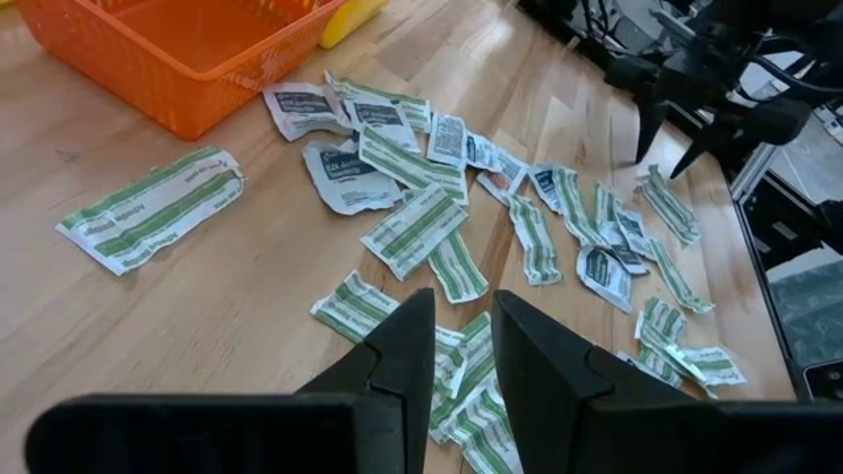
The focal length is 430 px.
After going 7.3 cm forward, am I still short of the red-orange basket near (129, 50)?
yes
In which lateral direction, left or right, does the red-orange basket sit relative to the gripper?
left
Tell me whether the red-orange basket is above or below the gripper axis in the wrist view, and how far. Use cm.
up by 7.0
